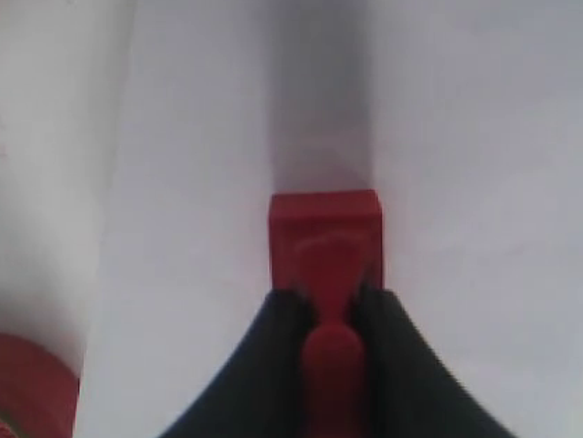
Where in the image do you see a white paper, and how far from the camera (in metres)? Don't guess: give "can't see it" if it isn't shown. (504, 105), 0.132 meters
